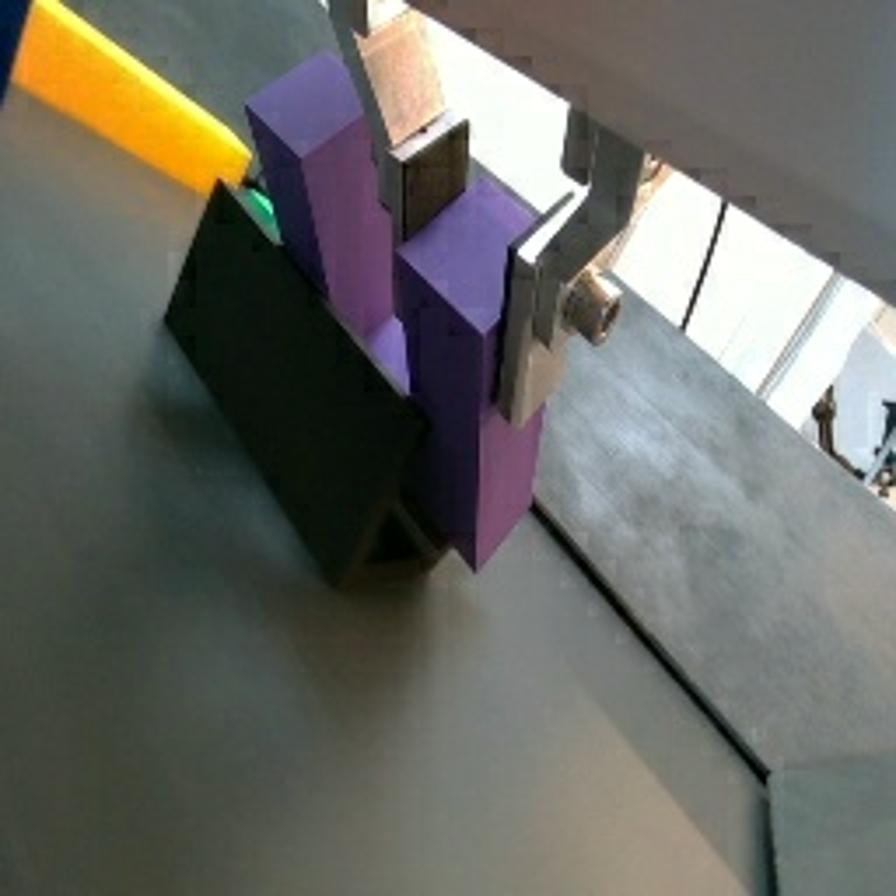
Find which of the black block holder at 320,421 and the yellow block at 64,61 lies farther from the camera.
the yellow block

